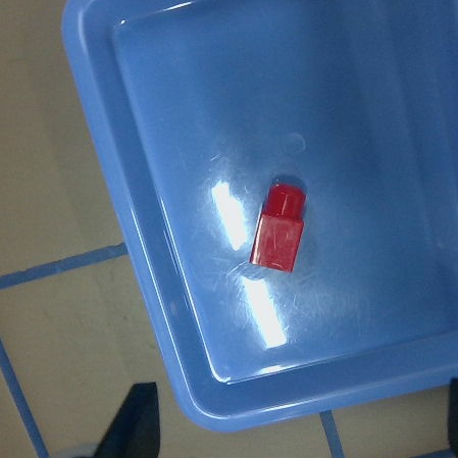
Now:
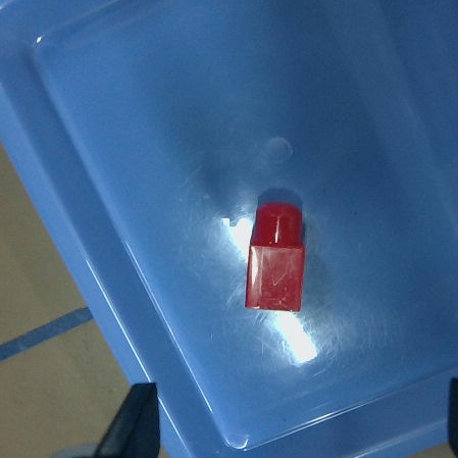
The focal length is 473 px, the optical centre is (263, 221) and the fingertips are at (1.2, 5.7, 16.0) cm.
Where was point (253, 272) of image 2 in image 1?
[259, 235]
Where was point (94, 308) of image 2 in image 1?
[130, 245]
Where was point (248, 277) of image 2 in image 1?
[255, 239]
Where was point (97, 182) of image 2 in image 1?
[145, 144]
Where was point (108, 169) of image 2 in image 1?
[156, 136]
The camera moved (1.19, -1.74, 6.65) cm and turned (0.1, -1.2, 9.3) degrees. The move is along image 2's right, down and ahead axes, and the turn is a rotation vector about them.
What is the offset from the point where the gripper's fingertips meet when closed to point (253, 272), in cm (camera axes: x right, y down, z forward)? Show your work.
Same point in image 1: (259, 235)
Lens distortion: small
Without the rotation = (259, 235) rotated by (-0.1, 1.2, -9.3) degrees = (271, 235)
Disparity in y = 235 - 272 = -37 px
Pixels from centre = 235 - 221 = 14 px
Depth = (focal length * move down - pixels from centre * move ahead) / disparity = (473 * (-1.74) - 14 * 6.65) / (-37) = (-823.02 - 93.1) / (-37) = -916.12 / (-37) = 24.8 cm
Right of the camera = (x - centre x) * depth / focal length = (253 - 263) * 24.8 / 473 = -0.5 cm
Down from the camera = (y - centre y) * depth / focal length = (272 - 221) * 24.8 / 473 = 2.7 cm
Offset = (right, down, depth) - fingertips = (-0.5, 2.7, 24.8) - (1.2, 5.7, 16.0) = (-1.7, -3.0, 8.8) cm
Between the fingers? no
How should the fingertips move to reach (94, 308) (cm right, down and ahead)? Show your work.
Same point in image 1: (130, 245)
Lens distortion: small
Without the rotation = (130, 245) rotated by (-0.1, 1.2, -9.3) degrees = (146, 266)
Disparity in x = 146 - 94 = 52 px
Pixels from centre = 146 - 263 = -117 px
Depth = (focal length * move right - pixels from centre * move ahead) / disparity = (473 * 1.19 - (-117) * 6.65) / 52 = (562.87 - (-778.05)) / 52 = 1340.92 / 52 = 25.8 cm
Right of the camera = (x - centre x) * depth / focal length = (94 - 263) * 25.8 / 473 = -9.2 cm
Down from the camera = (y - centre y) * depth / focal length = (308 - 221) * 25.8 / 473 = 4.7 cm
Offset = (right, down, depth) - fingertips = (-9.2, 4.7, 25.8) - (1.2, 5.7, 16.0) = (-10.4, -1.0, 9.8) cm
Between the fingers? no
